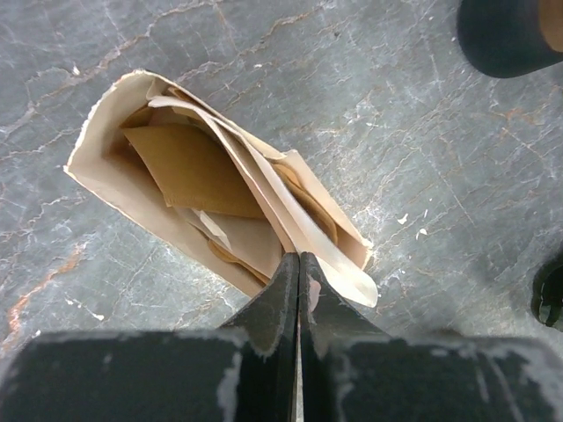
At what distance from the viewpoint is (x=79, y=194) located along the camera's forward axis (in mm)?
285

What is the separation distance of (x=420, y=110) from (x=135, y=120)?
226 mm

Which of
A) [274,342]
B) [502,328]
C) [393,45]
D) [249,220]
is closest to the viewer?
[274,342]

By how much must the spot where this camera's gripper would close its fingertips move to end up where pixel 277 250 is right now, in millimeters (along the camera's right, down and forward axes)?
(-9, 2, 59)

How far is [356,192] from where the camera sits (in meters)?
0.32

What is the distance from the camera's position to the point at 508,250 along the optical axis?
0.37m

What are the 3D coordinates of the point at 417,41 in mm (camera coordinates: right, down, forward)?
(108, -135, 296)

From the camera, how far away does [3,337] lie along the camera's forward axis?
30.4cm

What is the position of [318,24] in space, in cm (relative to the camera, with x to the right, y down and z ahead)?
(2.7, -13.9, 28.0)

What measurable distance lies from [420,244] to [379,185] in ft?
0.24

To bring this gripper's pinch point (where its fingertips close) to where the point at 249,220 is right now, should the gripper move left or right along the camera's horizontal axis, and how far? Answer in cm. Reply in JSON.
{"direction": "left", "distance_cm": 2.4}

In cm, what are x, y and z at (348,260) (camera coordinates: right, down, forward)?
(3.2, 2.3, 17.8)

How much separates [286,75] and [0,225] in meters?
0.23

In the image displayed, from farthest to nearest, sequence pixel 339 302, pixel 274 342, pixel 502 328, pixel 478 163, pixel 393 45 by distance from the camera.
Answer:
pixel 502 328
pixel 478 163
pixel 393 45
pixel 339 302
pixel 274 342

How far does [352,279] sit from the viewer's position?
6.91 inches

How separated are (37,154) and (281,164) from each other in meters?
0.20

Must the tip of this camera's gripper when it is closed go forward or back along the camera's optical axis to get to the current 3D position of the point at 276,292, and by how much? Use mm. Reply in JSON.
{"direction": "back", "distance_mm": 49}

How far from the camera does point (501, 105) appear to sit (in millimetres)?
323

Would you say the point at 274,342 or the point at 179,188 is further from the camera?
the point at 179,188

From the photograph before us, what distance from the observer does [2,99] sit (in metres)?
0.26

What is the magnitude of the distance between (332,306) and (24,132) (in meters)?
0.27

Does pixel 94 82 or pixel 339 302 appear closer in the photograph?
pixel 339 302

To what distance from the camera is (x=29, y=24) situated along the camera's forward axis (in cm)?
25.2

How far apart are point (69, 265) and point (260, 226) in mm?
176

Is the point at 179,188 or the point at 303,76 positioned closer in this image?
the point at 179,188

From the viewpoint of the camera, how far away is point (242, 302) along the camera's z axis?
0.33m

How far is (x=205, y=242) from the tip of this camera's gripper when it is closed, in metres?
0.06
